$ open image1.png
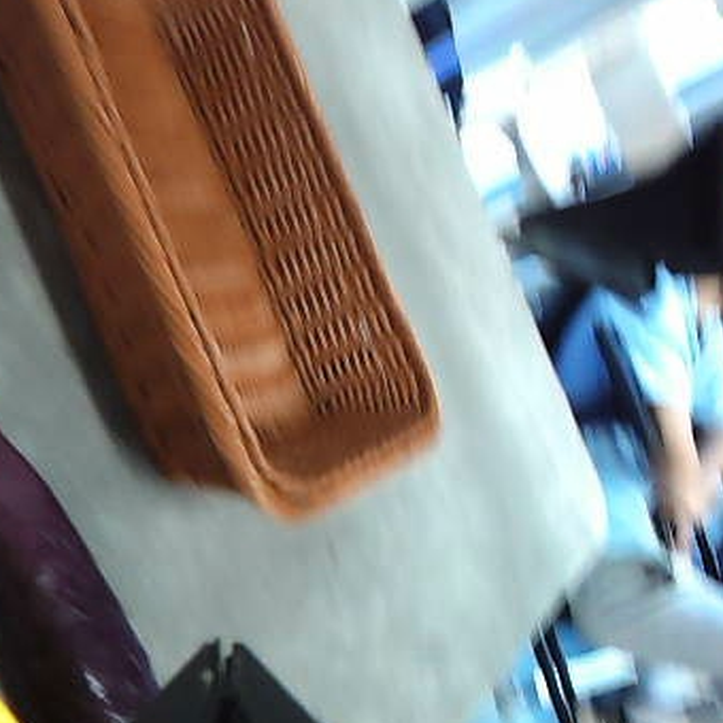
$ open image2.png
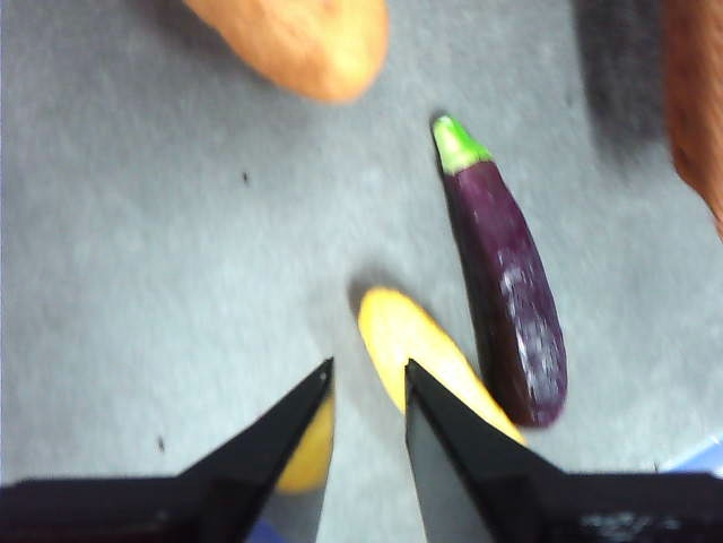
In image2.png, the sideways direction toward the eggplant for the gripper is right.
